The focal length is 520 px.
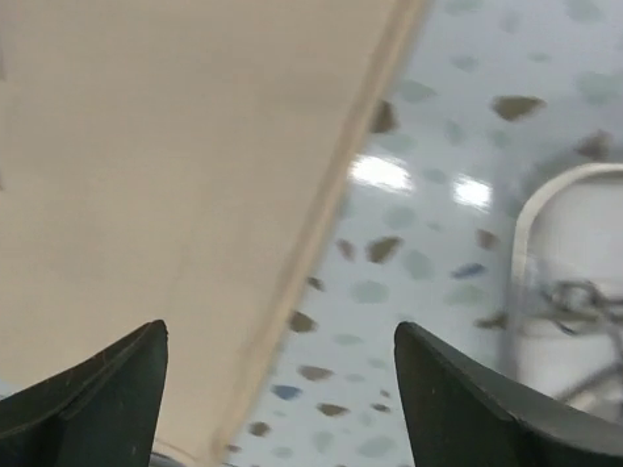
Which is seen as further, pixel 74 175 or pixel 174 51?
pixel 74 175

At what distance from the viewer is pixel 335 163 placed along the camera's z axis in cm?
26.0

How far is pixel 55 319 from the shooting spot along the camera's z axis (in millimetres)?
337

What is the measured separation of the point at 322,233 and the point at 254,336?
0.083 metres

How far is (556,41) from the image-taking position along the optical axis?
226mm

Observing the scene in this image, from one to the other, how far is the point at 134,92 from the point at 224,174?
2.38 inches

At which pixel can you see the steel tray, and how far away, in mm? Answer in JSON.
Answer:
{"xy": [522, 237], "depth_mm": 260}

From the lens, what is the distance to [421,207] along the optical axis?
0.265 m

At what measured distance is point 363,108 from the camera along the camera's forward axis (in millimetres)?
247

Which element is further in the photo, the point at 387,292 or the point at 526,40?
the point at 387,292

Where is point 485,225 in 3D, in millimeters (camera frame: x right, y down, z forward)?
(87, -4, 263)

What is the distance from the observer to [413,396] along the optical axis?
5.01 inches

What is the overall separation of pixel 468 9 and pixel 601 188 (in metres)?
0.099

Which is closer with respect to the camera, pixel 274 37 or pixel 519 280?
pixel 274 37

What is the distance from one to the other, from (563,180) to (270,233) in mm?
145

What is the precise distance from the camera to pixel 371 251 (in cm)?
28.0

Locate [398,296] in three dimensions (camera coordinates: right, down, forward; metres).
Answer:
(0.048, 0.035, 0.288)

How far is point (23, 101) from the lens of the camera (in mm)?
277
